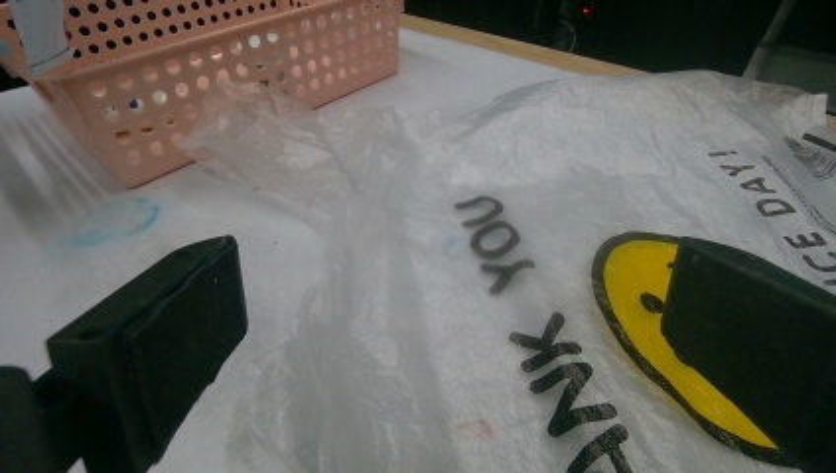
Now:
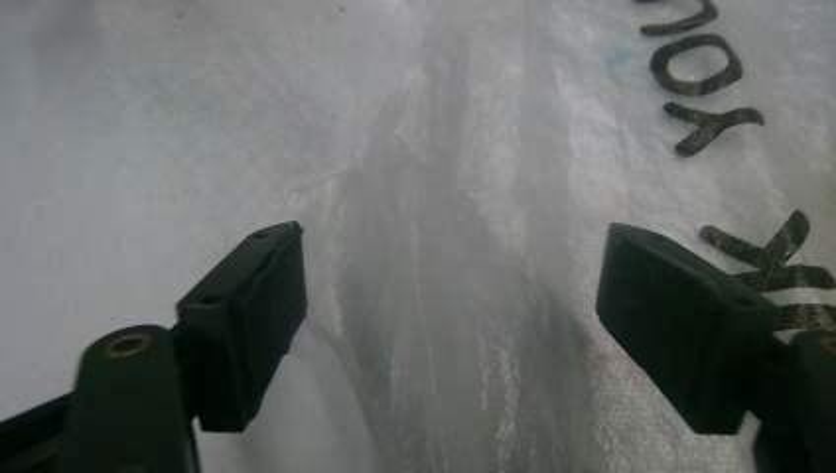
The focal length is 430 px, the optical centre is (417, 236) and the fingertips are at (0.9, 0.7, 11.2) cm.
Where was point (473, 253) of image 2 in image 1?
[364, 371]
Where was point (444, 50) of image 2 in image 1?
[337, 258]
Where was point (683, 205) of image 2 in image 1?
[496, 323]
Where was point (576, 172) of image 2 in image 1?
[430, 316]
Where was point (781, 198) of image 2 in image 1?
[549, 307]
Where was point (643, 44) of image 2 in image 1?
[464, 232]
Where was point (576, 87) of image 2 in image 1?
[425, 265]
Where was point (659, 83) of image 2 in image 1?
[476, 254]
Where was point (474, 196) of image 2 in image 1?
[362, 338]
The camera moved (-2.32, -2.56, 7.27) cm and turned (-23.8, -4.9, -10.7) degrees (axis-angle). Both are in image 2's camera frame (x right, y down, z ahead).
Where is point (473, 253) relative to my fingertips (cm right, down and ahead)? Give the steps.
Match in image 1: (364, 371)
Lens distortion: small
Corrected for the turn = (364, 371) rotated by (23.8, 4.9, 10.7) degrees = (396, 180)
Disparity in x = 396 - 473 = -77 px
Pixels from centre = 396 - 417 = -21 px
Depth = (focal length * move right - pixels from centre * move ahead) / disparity = (430 * (-2.32) - (-21) * 7.27) / (-77) = (-997.6 - (-152.67)) / (-77) = -844.93 / (-77) = 11.0 cm
Right of the camera = (x - centre x) * depth / focal length = (473 - 417) * 11.0 / 430 = 1.4 cm
Down from the camera = (y - centre y) * depth / focal length = (253 - 236) * 11.0 / 430 = 0.4 cm
Offset = (right, down, depth) - fingertips = (1.4, 0.4, 11.0) - (0.9, 0.7, 11.2) = (0.5, -0.3, -0.2) cm
If I closed now, would that point be between the fingertips? yes
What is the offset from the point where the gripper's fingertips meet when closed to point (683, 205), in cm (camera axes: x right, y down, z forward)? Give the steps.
Match in image 1: (496, 323)
Lens distortion: small
Corrected for the turn = (496, 323) rotated by (23.8, 4.9, 10.7) degrees = (534, 160)
Disparity in x = 534 - 683 = -149 px
Pixels from centre = 534 - 417 = 117 px
Depth = (focal length * move right - pixels from centre * move ahead) / disparity = (430 * (-2.32) - 117 * 7.27) / (-149) = (-997.6 - 850.59) / (-149) = -1848.19 / (-149) = 12.4 cm
Right of the camera = (x - centre x) * depth / focal length = (683 - 417) * 12.4 / 430 = 7.7 cm
Down from the camera = (y - centre y) * depth / focal length = (205 - 236) * 12.4 / 430 = -0.9 cm
Offset = (right, down, depth) - fingertips = (7.7, -0.9, 12.4) - (0.9, 0.7, 11.2) = (6.8, -1.6, 1.2) cm
If I closed now, would that point be between the fingertips? no
